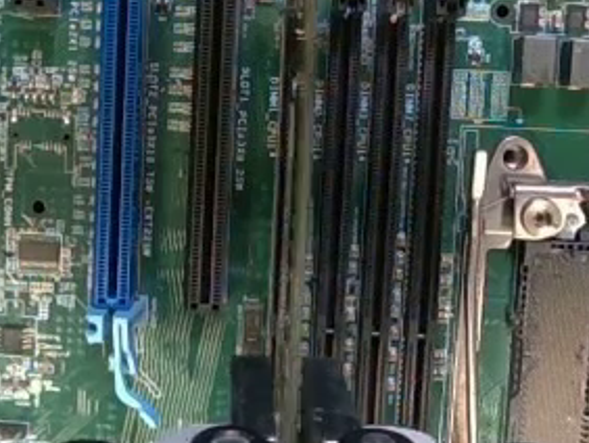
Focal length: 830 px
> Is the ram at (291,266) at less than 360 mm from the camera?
Yes.
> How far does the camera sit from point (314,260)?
188 mm.
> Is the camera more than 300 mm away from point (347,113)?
No.
